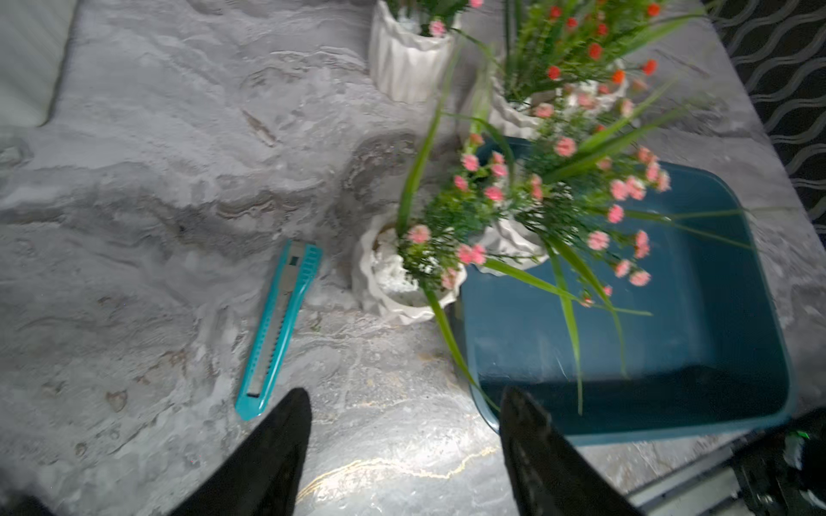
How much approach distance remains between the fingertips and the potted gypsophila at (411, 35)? About 26.5 centimetres, forward only.
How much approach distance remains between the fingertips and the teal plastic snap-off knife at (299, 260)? About 16.7 centimetres, forward only.
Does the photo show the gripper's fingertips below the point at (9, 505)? No.
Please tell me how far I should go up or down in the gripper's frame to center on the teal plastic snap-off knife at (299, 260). It's 4.2 centimetres down.
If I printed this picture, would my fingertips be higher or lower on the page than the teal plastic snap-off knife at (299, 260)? In the picture, the fingertips appear lower than the teal plastic snap-off knife at (299, 260).
